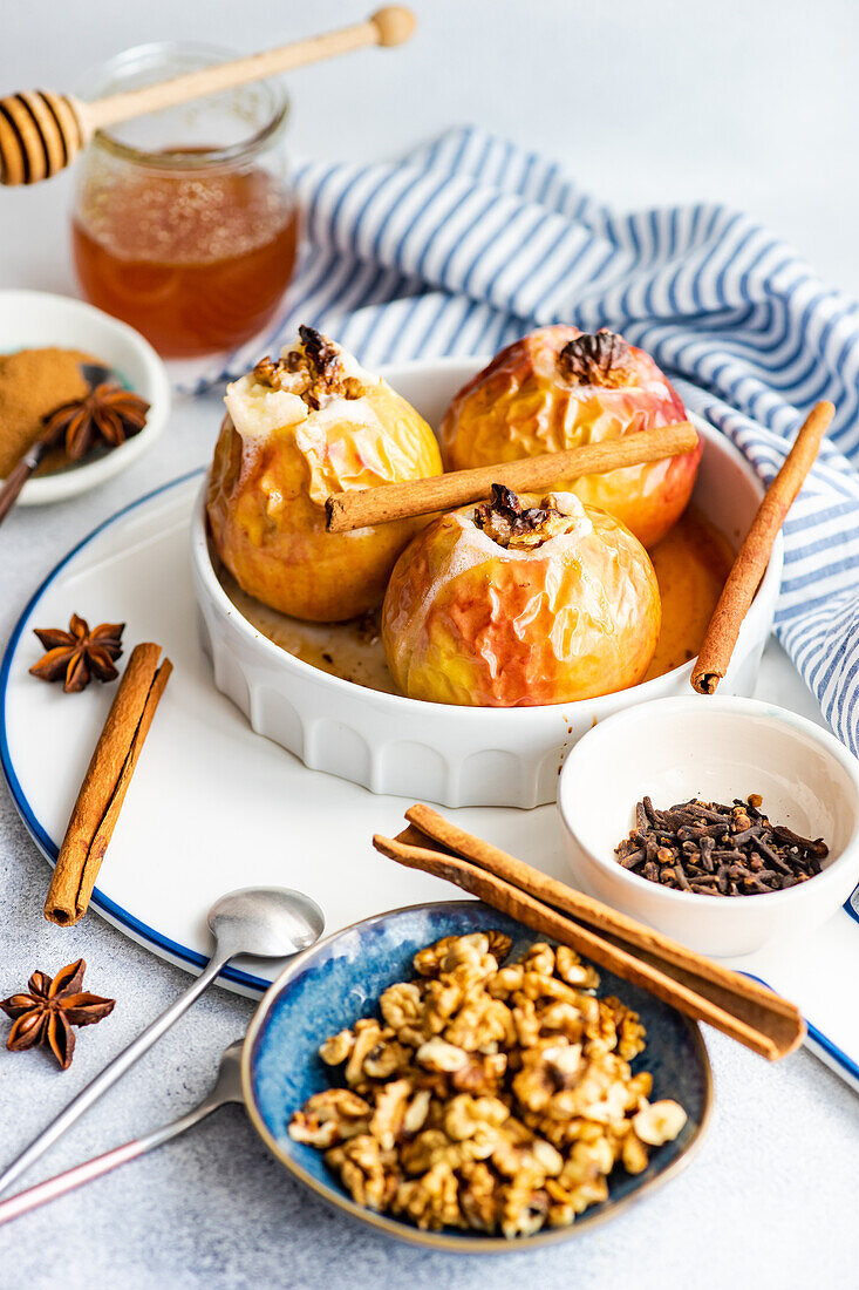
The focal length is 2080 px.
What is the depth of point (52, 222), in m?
0.891
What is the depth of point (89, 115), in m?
0.714
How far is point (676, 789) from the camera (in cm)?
57.8
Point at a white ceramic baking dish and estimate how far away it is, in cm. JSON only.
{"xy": [449, 731], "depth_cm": 56.3}
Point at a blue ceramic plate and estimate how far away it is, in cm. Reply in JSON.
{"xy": [355, 993], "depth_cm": 51.5}
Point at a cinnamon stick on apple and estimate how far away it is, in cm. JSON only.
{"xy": [505, 475], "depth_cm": 59.0}
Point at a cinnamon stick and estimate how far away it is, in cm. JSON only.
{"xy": [613, 955], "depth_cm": 50.9}
